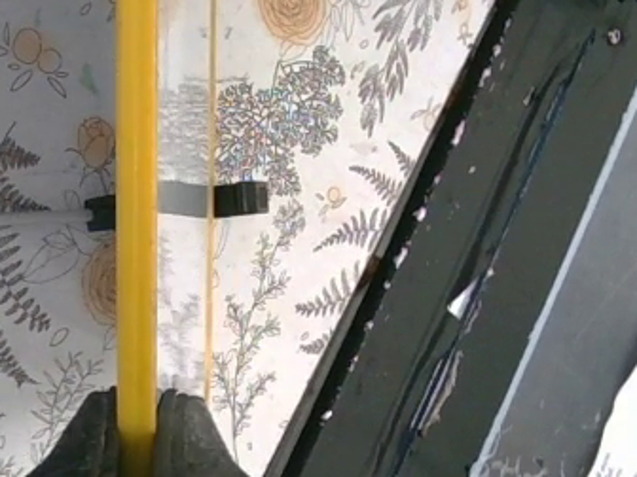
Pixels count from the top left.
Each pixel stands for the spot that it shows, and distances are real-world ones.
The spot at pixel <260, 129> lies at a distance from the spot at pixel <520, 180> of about 18.3 centimetres.
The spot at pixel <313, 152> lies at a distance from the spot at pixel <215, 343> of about 10.0 centimetres.
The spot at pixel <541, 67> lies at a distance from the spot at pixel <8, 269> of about 32.7 centimetres.
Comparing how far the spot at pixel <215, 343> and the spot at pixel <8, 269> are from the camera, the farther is the spot at pixel <215, 343>.
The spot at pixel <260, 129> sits 36.6 centimetres from the camera.
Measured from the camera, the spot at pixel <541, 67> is 49.2 centimetres away.
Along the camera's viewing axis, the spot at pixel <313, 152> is 38.8 centimetres out.
